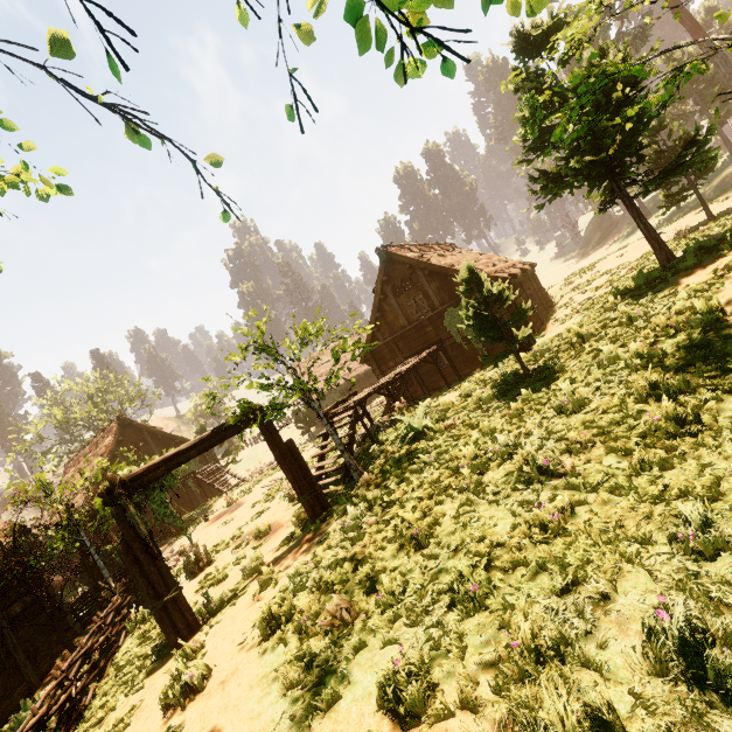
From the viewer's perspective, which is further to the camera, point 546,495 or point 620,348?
point 620,348

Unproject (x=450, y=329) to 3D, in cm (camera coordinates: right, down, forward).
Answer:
(426, -183, 1884)

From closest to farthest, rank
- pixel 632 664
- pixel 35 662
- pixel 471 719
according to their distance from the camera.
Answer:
pixel 632 664 < pixel 471 719 < pixel 35 662

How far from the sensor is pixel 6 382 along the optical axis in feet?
256

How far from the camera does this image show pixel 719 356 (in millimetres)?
5865

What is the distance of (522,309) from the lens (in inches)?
385

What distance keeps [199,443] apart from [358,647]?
624 cm

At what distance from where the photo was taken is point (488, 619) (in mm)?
4034

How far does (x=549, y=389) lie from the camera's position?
28.8 feet

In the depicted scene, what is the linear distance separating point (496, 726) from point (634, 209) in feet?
43.7

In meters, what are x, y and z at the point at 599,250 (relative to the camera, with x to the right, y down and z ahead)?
(31.47, -15.56, 50.03)

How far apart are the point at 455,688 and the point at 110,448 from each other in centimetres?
2658

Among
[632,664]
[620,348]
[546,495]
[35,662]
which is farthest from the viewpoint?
[35,662]

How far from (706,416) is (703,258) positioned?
6917mm

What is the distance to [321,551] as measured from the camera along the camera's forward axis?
7.47 metres

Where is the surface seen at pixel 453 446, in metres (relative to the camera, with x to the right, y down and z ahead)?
(2.02, 1.85, 8.59)

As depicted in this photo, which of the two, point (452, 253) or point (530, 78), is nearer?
point (530, 78)

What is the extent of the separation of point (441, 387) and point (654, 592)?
16805 millimetres

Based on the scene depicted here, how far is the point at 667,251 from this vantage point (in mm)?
11123

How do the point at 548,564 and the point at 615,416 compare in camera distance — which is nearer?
the point at 548,564

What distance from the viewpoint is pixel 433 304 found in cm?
1929

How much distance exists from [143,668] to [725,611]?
32.4 feet

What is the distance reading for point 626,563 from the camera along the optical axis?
12.2 ft
